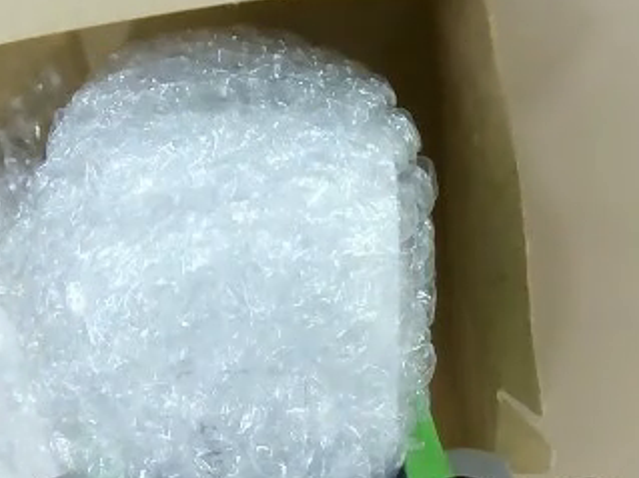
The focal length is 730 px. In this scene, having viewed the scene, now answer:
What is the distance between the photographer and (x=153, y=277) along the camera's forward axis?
10.6cm

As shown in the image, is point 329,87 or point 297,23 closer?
point 329,87

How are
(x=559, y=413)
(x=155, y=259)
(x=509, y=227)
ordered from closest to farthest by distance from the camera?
(x=155, y=259), (x=509, y=227), (x=559, y=413)

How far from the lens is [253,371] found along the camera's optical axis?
0.356ft

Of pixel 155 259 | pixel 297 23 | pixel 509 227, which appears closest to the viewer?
pixel 155 259

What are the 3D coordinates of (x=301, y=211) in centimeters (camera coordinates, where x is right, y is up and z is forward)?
(-0.3, 0.4, 10.6)

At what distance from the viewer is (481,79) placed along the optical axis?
13.1cm

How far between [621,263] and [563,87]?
0.204 feet

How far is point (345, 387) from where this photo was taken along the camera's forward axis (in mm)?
111

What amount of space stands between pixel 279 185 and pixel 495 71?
4.2 centimetres

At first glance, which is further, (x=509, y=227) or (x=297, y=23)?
(x=297, y=23)

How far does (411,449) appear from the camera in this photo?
0.119 metres

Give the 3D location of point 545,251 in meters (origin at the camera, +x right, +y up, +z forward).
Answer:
(0.072, -0.004, 0.224)

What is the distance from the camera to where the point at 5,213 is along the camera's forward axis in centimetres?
16.7

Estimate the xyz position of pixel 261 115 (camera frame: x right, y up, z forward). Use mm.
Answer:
(-9, 19, 112)

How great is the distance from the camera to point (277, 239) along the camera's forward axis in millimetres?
106

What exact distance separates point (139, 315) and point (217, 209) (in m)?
0.020

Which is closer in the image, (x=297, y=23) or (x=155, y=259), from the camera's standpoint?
(x=155, y=259)

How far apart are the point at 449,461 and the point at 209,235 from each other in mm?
55

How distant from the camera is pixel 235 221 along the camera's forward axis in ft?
0.347

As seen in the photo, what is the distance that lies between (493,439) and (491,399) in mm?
11

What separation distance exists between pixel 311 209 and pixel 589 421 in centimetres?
18.8

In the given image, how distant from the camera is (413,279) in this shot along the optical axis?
0.368 feet
